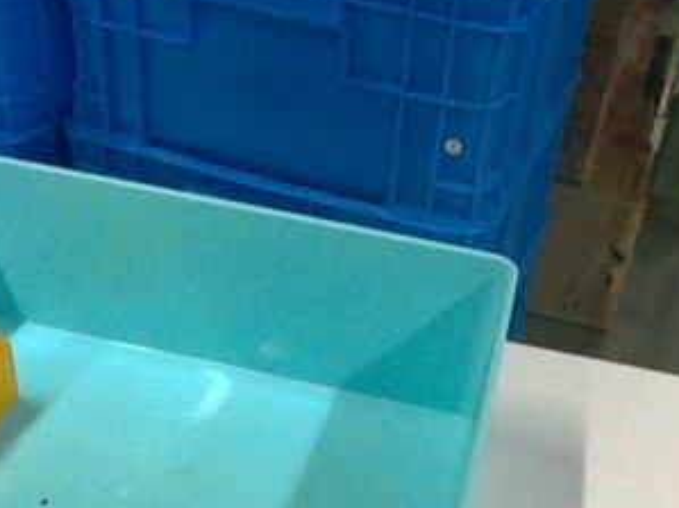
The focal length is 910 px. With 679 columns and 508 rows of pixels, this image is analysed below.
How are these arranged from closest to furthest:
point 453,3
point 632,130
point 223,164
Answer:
1. point 453,3
2. point 223,164
3. point 632,130

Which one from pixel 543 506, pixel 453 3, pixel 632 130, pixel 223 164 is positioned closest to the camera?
pixel 543 506

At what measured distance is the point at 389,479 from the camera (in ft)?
1.45

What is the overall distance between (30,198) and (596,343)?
2.407 feet

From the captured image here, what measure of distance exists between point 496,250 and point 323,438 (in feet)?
0.90

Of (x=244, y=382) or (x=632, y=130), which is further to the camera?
(x=632, y=130)

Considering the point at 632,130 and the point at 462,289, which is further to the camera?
the point at 632,130

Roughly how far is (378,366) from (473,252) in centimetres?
8.6

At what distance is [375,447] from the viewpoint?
0.46 metres

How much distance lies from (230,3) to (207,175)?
122mm

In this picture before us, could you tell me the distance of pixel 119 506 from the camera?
0.42m

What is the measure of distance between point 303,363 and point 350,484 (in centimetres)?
8.6

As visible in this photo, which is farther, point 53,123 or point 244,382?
point 53,123

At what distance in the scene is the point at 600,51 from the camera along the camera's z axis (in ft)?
2.99

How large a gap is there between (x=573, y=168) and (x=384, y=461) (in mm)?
597

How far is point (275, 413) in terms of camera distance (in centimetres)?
48.1

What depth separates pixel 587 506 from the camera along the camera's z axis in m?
0.44

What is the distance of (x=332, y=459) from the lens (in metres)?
0.45

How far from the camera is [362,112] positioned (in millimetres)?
589

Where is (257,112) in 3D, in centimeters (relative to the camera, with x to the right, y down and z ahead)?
(-5.2, -9.1, 61.8)

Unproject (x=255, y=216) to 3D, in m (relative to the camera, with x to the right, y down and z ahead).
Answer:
(-0.042, -0.018, 0.475)

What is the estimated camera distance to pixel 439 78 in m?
0.56

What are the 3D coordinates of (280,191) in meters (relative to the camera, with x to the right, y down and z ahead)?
(-0.039, -0.040, 0.627)
